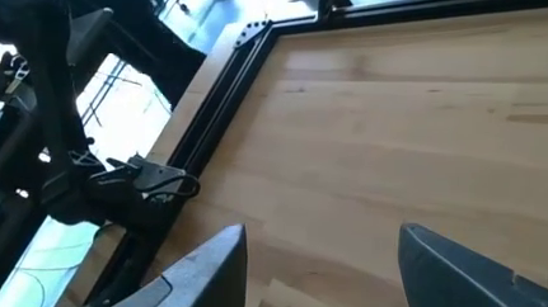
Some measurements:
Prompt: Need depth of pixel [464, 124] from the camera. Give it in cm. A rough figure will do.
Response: That's 40 cm.

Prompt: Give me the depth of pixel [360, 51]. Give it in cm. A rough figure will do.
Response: Its depth is about 56 cm.

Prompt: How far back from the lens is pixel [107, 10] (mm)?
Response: Maybe 926 mm.

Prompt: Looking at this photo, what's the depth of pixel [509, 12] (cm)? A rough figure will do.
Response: Maybe 44 cm.

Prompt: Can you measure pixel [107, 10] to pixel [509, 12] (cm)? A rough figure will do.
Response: It's about 80 cm.

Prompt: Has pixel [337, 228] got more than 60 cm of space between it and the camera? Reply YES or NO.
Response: NO

